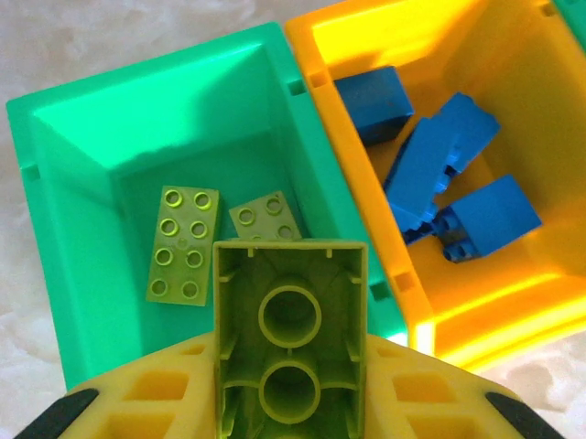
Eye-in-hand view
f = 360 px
| depth reading for the surface at x=49, y=377 | 19.8 cm |
| lens-to-green bin at pixel x=73, y=155 distance | 16.8 cm |
| more remote of the yellow-green brick at pixel x=290, y=311 and the surface at x=525, y=316 | The surface at x=525, y=316 |
| the green bin at pixel x=73, y=155 to the surface at x=307, y=109 straight line | 11.1 cm |
| the surface at x=309, y=53 observed depth | 15.2 cm |
| the surface at x=572, y=133 range from camera | 16.3 cm |
| greater camera distance (the surface at x=279, y=396, the surface at x=504, y=136) | The surface at x=504, y=136 |
